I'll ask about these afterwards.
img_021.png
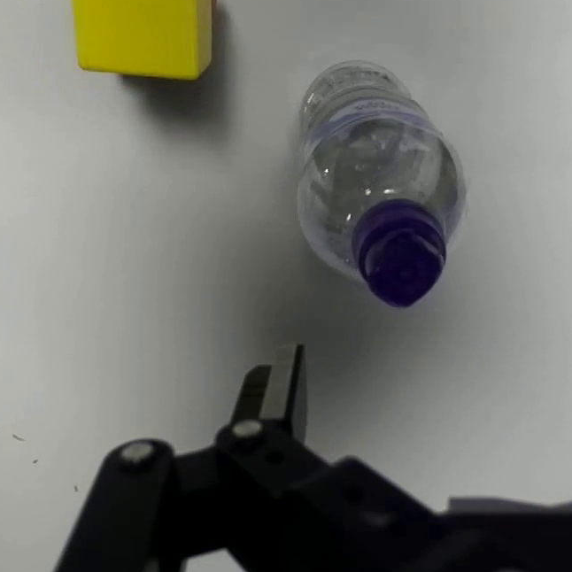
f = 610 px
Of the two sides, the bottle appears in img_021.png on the right.
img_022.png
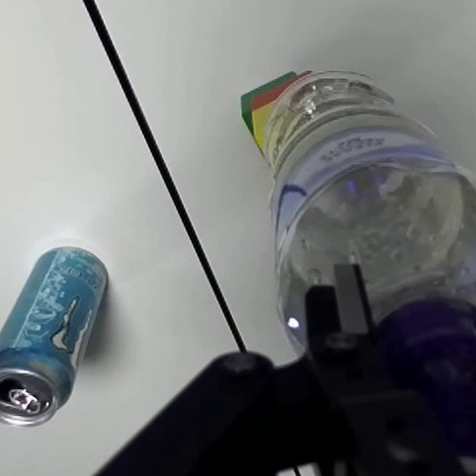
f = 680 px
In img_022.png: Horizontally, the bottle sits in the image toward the right.
